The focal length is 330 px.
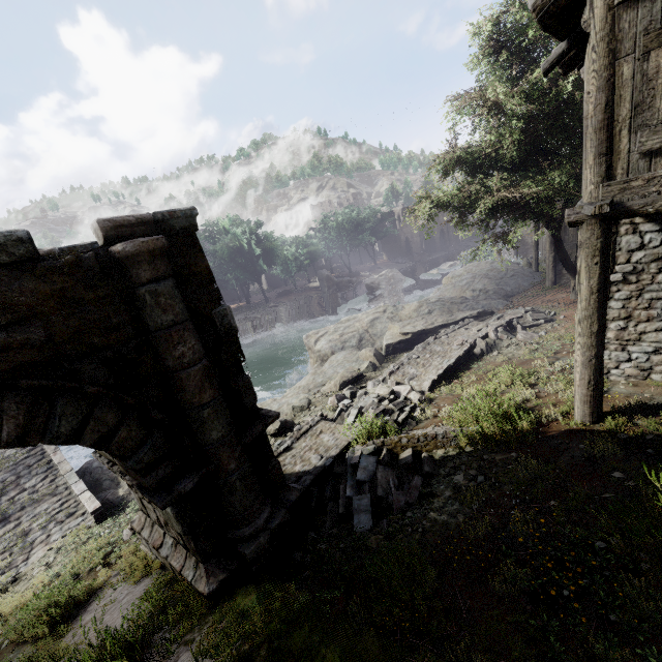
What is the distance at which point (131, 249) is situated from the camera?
13.8 ft

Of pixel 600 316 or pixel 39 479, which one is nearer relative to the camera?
pixel 600 316

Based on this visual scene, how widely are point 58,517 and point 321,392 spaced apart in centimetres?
961

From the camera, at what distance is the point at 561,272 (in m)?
21.5

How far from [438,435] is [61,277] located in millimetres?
7335

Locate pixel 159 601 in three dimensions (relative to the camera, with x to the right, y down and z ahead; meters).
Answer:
(-2.70, 4.26, 5.21)

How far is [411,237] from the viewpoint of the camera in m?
71.0

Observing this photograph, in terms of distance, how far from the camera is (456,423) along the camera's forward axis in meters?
7.59

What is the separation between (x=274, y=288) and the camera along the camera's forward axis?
65438mm

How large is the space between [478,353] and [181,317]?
36.8 feet

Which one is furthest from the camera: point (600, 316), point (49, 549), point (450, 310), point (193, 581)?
point (450, 310)

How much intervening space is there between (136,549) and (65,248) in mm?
6395

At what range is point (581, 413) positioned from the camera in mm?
6477

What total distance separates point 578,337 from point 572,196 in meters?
9.46

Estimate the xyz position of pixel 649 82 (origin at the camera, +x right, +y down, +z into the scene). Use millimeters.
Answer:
(4339, -3394, 4516)

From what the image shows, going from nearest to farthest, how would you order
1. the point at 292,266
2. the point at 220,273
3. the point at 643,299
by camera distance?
the point at 643,299 → the point at 220,273 → the point at 292,266

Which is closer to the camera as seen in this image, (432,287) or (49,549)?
(49,549)

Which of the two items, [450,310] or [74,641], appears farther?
[450,310]

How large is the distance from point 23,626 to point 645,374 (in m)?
13.5

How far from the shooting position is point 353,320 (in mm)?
21203

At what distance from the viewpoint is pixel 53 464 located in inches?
497

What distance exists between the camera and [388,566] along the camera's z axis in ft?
14.9

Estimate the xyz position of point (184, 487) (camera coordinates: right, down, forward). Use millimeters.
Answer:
(-2099, 2247, 4746)
